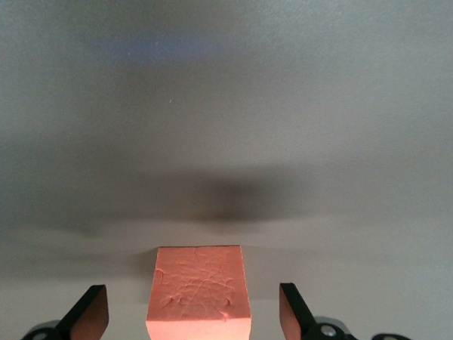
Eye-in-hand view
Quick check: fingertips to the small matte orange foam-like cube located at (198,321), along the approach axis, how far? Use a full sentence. The along-axis distance from the fingertips to the small matte orange foam-like cube located at (198,321) works out to 0.6 centimetres.
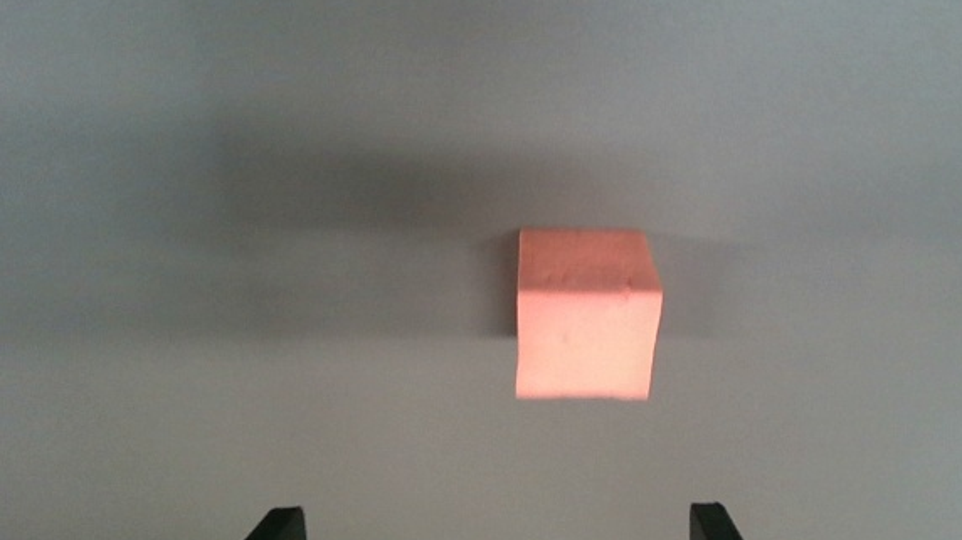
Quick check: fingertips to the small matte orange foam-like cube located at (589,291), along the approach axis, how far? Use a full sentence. The along-axis distance from the fingertips to the small matte orange foam-like cube located at (589,291) works out to 12.1 centimetres.
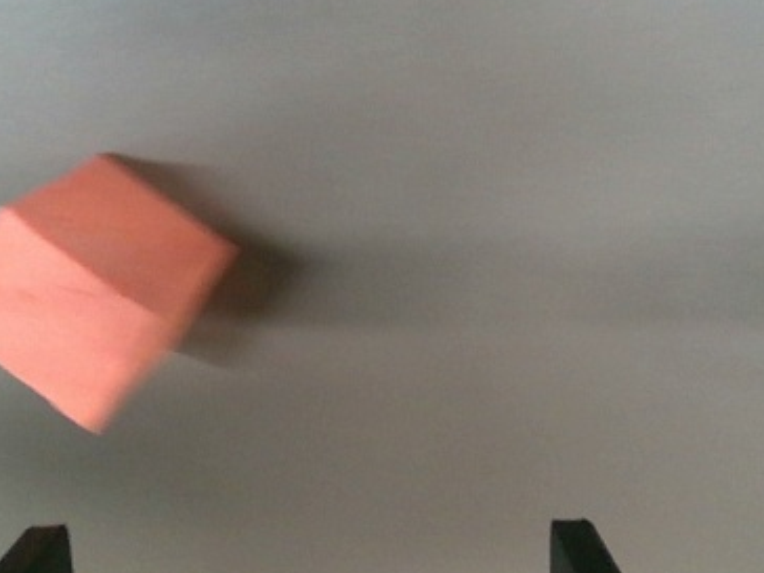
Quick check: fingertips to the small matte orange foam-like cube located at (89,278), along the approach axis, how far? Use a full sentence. The along-axis distance from the fingertips to the small matte orange foam-like cube located at (89,278) works out to 10.5 centimetres.
